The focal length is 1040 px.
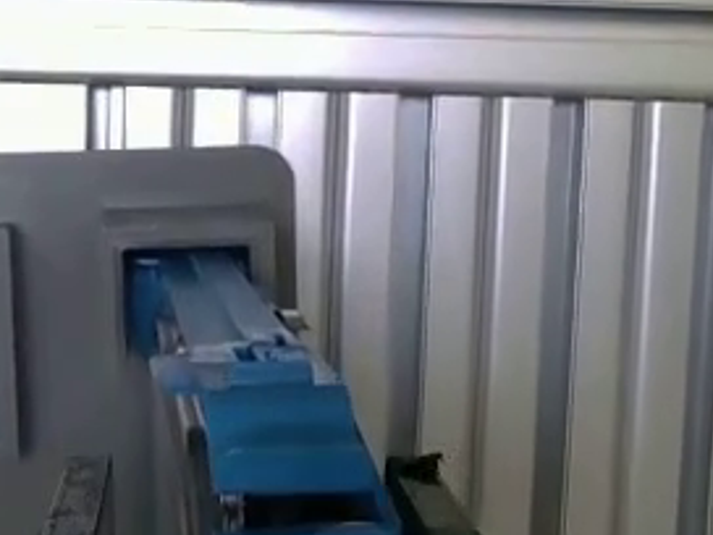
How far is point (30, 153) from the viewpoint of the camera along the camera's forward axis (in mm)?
249

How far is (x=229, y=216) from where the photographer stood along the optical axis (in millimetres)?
249

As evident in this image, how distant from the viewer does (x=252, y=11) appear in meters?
0.264

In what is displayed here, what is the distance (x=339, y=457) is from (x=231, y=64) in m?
0.158

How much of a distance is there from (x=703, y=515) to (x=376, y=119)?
13.9 cm

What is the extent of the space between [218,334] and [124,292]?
82 millimetres

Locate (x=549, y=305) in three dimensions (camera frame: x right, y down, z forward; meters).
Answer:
(0.050, 0.009, 0.290)

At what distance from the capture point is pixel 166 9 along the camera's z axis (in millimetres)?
259

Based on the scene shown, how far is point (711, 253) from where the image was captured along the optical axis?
298mm

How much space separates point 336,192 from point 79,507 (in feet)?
0.509

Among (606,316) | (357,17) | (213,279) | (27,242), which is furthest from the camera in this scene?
(606,316)

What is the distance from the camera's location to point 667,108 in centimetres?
29.1

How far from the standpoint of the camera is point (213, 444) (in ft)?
0.422

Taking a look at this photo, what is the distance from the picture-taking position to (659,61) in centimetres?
28.9

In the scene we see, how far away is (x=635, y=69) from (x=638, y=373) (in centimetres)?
8.1

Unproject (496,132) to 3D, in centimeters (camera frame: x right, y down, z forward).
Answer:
(3.6, -3.6, 28.3)

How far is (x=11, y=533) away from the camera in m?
0.257

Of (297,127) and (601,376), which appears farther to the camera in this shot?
(601,376)

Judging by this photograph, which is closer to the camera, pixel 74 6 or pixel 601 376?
pixel 74 6

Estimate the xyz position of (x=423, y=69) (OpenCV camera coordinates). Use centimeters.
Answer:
(1.7, -5.2, 27.6)

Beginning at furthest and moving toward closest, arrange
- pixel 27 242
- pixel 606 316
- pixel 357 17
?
pixel 606 316, pixel 357 17, pixel 27 242

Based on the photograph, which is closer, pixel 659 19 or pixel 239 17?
pixel 239 17

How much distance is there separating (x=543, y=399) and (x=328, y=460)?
0.173 meters
